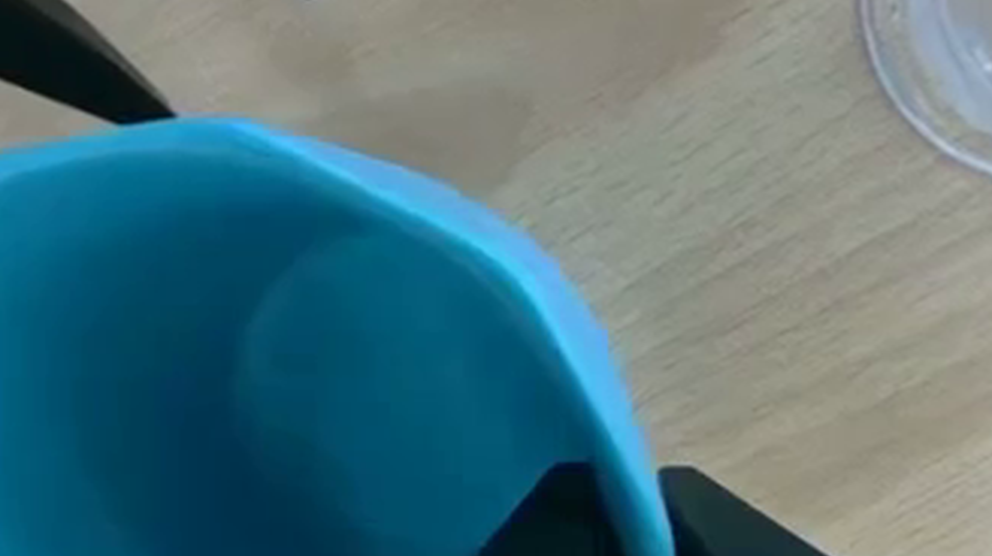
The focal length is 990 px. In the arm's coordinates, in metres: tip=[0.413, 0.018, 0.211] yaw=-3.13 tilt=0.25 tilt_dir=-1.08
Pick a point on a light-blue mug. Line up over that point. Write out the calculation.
Light-blue mug: pixel (186, 373)
Going straight down, the gripper lands at: (662, 386)
Offset right in the picture: about -0.070 m
Offset up in the picture: about 0.009 m
Picture right, in the arm's axes = (cos(yaw), sin(yaw)) = (cos(-3.13), sin(-3.13)) = (-1.000, -0.012)
Picture up, in the arm's axes = (-sin(yaw), cos(yaw)) = (0.012, -1.000)
Move = offset right * picture right + offset up * picture up = -0.070 * (-1.000, -0.012) + 0.009 * (0.012, -1.000) = (0.070, -0.008) m
Target = tip + move = (0.413, 0.018) + (0.070, -0.008) = (0.483, 0.010) m
Length of the move = sqrt(0.070^2 + (-0.008)^2) = 0.070 m
Lined up to begin with (within 0.02 m)? 0.070 >= 0.02, so no
